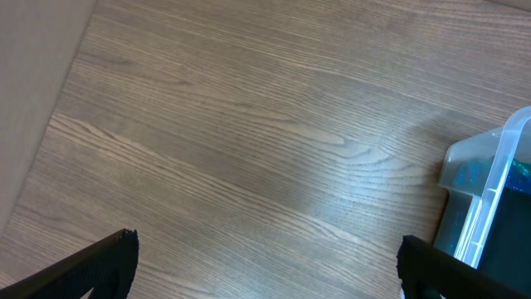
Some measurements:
would 5.6 inches of forward travel leave the gripper short of the container at 479,157
(Y/N) Y
Align with the container at 479,157: left or right? Right
